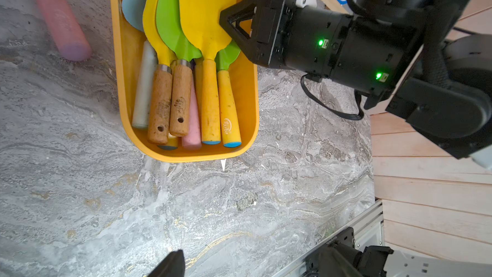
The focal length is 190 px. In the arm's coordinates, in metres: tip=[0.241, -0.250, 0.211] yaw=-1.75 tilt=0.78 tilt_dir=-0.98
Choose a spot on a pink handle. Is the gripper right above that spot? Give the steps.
Pink handle: at (73, 48)
Where the gripper would land: (168, 195)
Error right in the image ≈ -0.095 m
Error up in the image ≈ 0.147 m
Image right, in the arm's axes = (cos(yaw), sin(yaw)) = (cos(-1.75), sin(-1.75)) = (-0.178, -0.984)
Image up, in the arm's axes = (-sin(yaw), cos(yaw)) = (0.984, -0.178)
Move = error right * image right + error up * image up = -0.095 * (-0.178, -0.984) + 0.147 * (0.984, -0.178) = (0.162, 0.067) m
Target = tip + move = (0.241, -0.250) + (0.162, 0.067) = (0.403, -0.183) m
Distance to move = sqrt(0.162^2 + 0.067^2) = 0.175 m
Lined up (within 0.02 m)? 0.175 >= 0.02, so no
